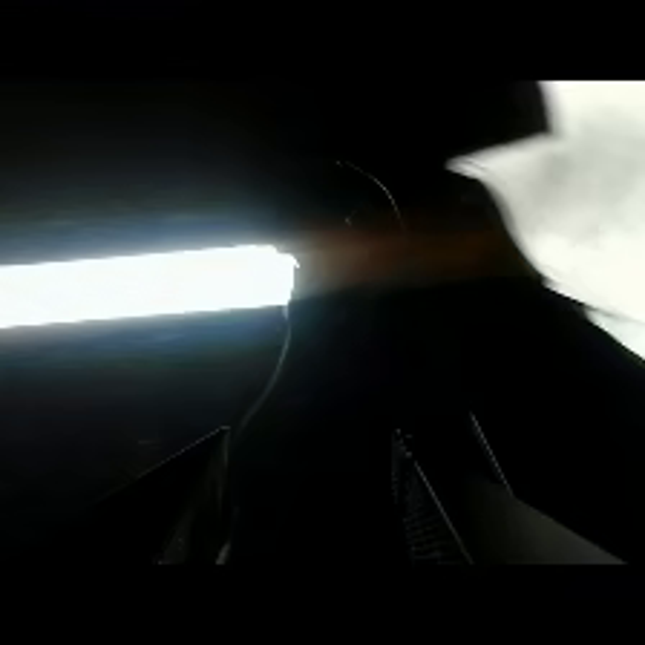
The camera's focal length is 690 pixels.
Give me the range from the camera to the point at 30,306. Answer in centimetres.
39.9 centimetres
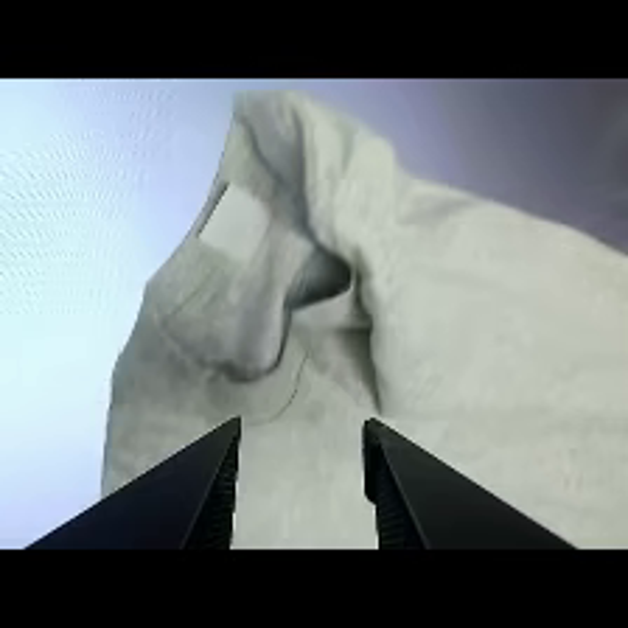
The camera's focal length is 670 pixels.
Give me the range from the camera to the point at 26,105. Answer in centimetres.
27.6 centimetres
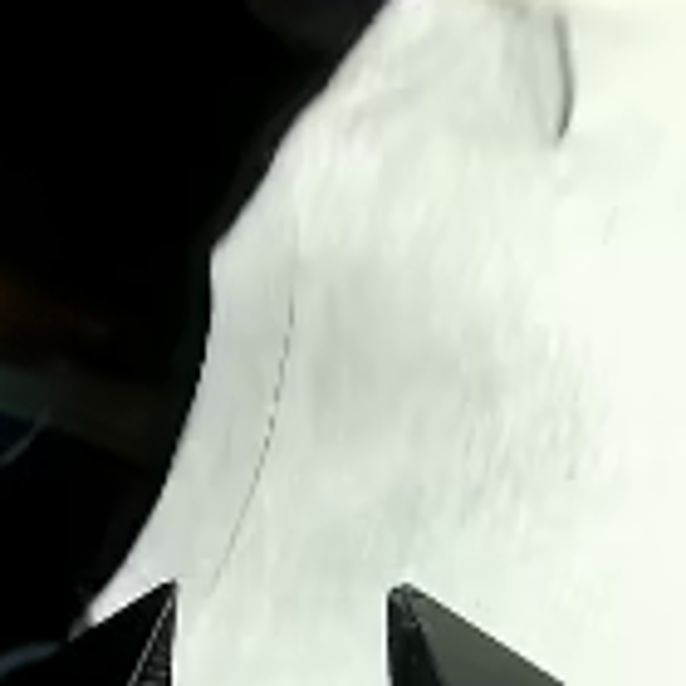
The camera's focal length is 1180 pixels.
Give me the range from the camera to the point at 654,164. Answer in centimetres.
35.9 centimetres
